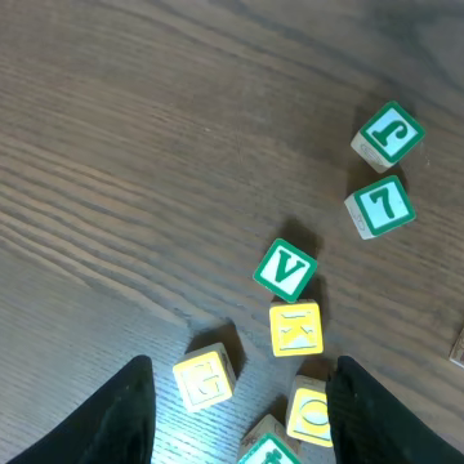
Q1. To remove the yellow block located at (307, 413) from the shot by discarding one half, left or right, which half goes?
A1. right

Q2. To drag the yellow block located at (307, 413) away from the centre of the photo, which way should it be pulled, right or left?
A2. right

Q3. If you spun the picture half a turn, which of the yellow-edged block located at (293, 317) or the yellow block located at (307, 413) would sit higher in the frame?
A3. the yellow block

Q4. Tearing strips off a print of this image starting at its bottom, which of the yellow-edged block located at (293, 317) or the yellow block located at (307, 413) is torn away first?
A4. the yellow block

